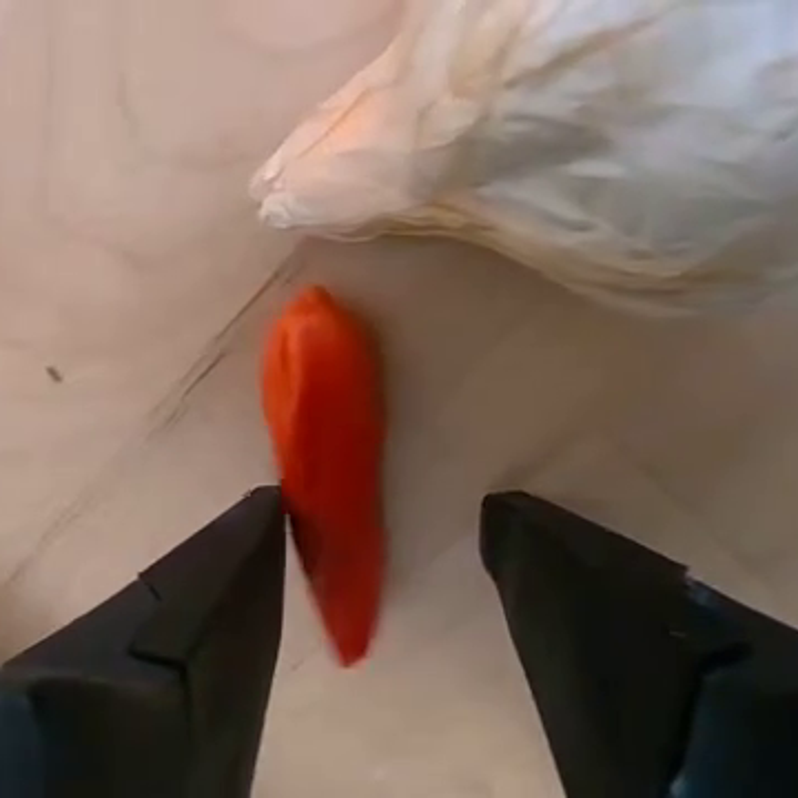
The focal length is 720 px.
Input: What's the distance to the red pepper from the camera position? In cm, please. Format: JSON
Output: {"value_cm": 10.1}
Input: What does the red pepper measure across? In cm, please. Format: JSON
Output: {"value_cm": 1.5}
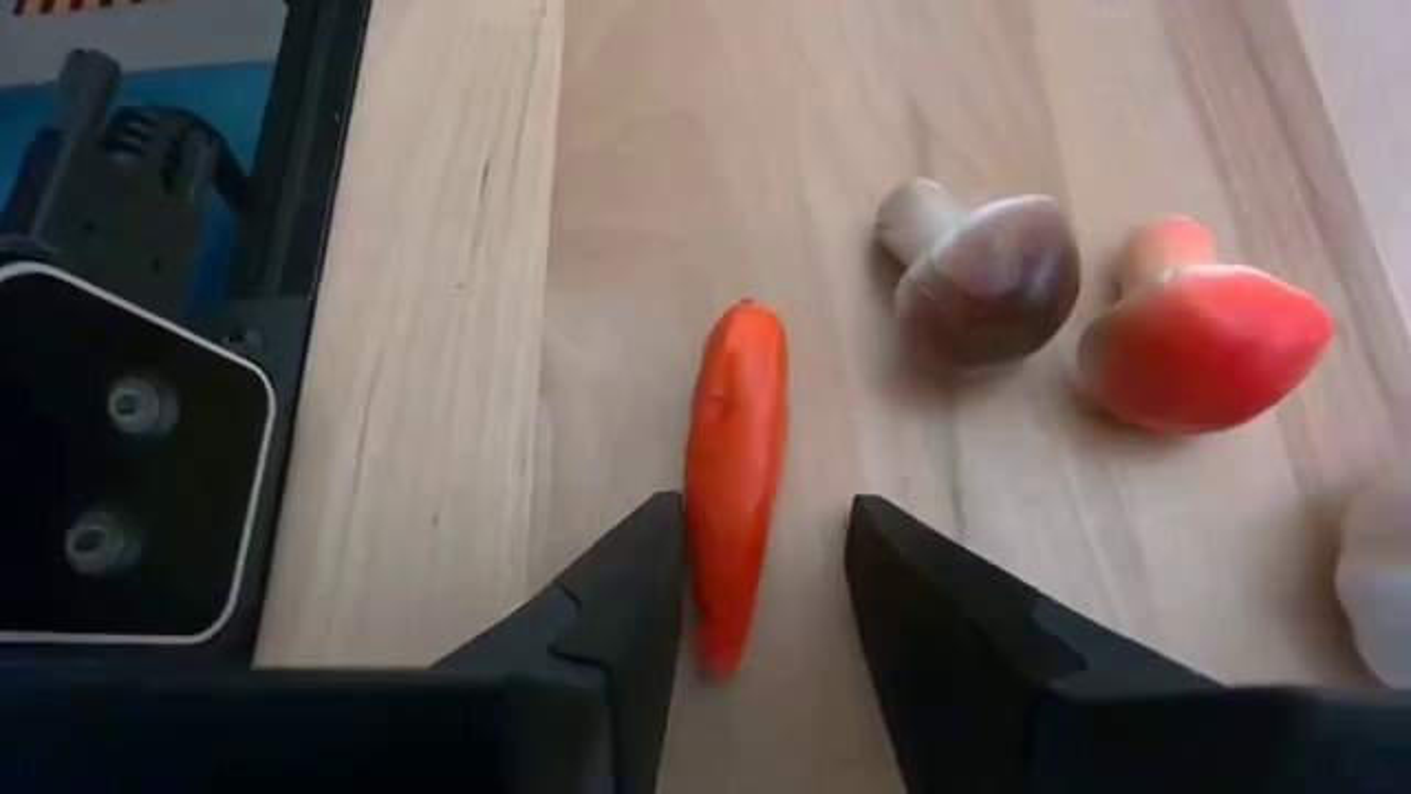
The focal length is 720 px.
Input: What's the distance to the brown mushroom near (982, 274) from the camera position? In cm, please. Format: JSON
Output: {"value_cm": 9.3}
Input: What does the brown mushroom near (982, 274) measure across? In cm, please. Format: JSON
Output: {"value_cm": 2.3}
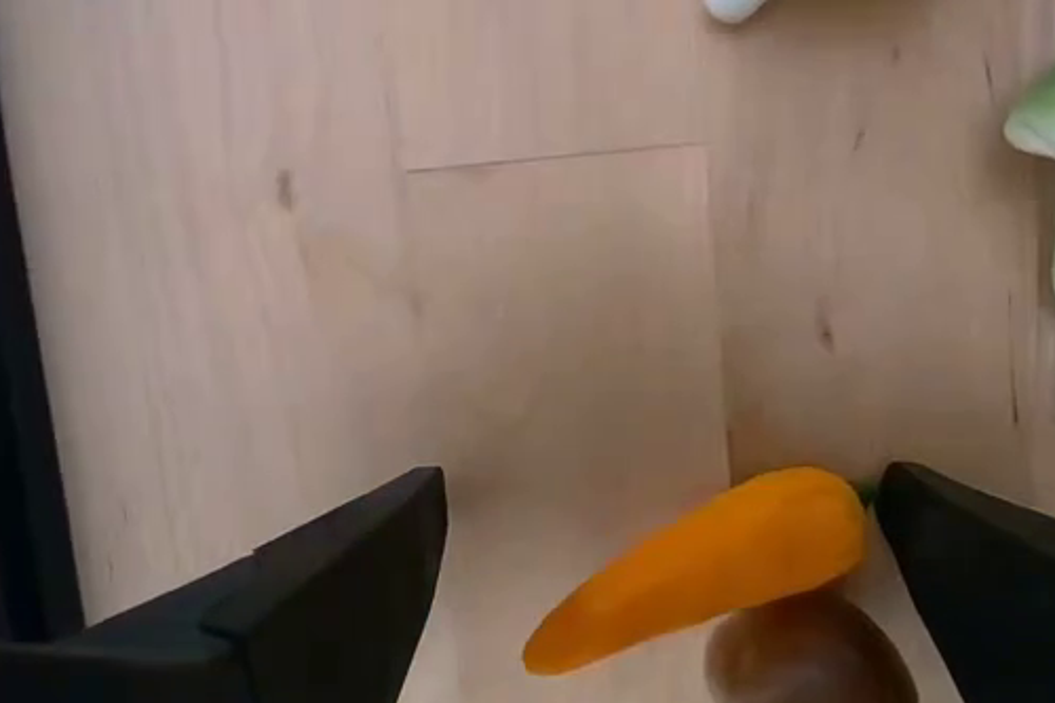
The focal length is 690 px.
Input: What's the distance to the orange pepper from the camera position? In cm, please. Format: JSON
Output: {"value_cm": 9.0}
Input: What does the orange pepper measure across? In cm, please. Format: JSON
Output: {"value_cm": 1.3}
